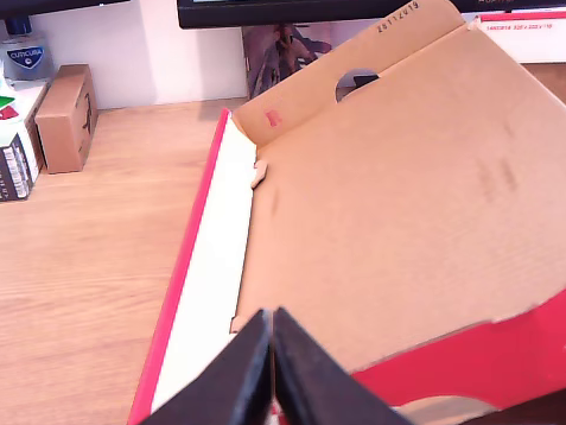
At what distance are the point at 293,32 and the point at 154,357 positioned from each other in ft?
1.43

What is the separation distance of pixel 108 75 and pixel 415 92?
36.4 centimetres

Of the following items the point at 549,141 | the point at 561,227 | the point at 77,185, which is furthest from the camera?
the point at 77,185

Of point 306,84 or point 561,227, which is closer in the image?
point 561,227

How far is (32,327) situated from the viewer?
0.31 metres

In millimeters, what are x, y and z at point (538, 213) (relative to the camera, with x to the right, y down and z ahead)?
(107, 0, 233)

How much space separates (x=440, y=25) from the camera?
1.455 feet

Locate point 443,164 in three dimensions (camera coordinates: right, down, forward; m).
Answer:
(0.089, -0.027, 0.303)

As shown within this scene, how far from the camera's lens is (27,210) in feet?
1.39

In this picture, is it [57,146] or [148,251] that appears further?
[57,146]

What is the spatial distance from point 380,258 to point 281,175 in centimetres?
16.6

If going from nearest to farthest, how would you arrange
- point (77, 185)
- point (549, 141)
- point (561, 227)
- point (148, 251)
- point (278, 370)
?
point (278, 370), point (561, 227), point (549, 141), point (148, 251), point (77, 185)

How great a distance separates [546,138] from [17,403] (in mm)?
291

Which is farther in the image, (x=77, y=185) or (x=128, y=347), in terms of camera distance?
(x=77, y=185)

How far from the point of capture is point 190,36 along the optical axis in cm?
58.9

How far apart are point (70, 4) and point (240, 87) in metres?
0.20

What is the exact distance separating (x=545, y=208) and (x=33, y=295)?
29.3 centimetres

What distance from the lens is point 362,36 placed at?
0.47m

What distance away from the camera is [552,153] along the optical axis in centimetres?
25.5

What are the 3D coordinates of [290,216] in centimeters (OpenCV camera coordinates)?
(0.5, 0.3, 36.4)

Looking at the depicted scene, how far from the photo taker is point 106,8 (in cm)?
56.1

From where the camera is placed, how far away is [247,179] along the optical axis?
1.426ft

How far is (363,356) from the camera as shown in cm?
23.1
